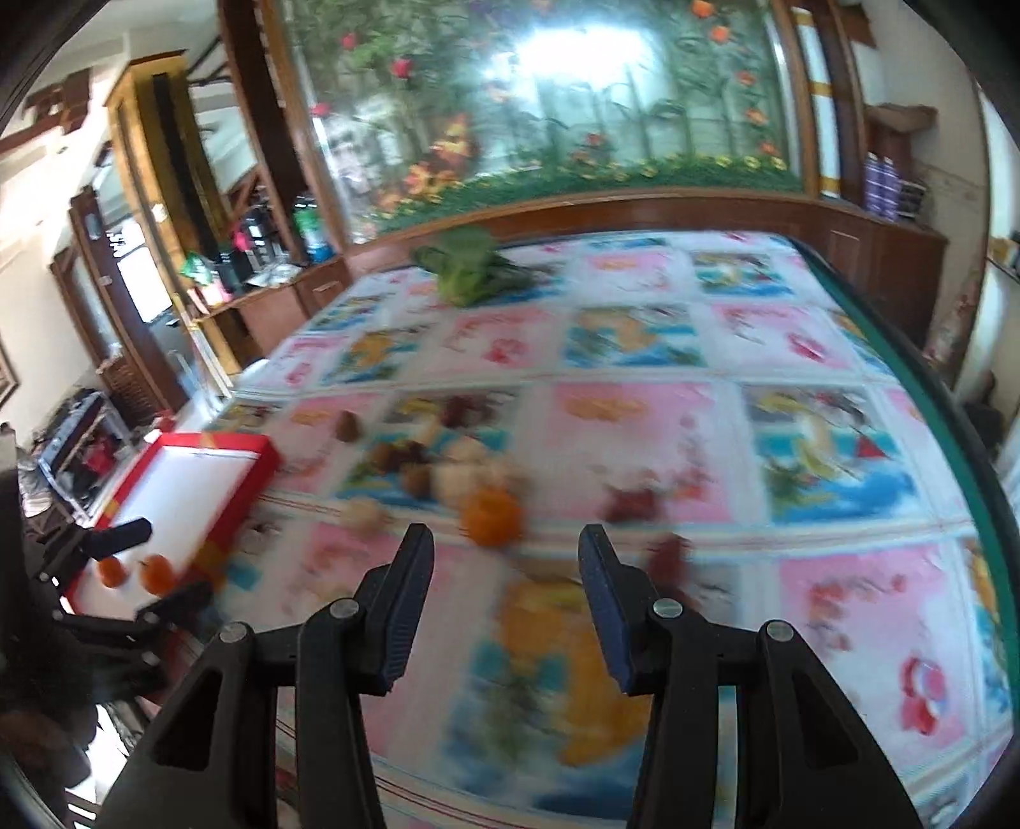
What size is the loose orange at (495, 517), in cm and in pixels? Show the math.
Physical size ≈ 3.3 cm
Edge pixels: (459, 517), (523, 517)
Size in the image = 523 − 459 = 64 px
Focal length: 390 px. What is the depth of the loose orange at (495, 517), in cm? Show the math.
Distance from the camera = focal length × physical size ÷ size in the image = 390 × 3.3 ÷ 64 = 20.1 cm
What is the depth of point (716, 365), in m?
0.278
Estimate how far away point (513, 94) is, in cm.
93.1
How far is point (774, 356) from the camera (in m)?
0.269
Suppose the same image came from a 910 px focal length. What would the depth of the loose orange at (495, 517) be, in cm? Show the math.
Distance from the camera = focal length × physical size ÷ size in the image = 910 × 3.3 ÷ 64 = 46.9 cm
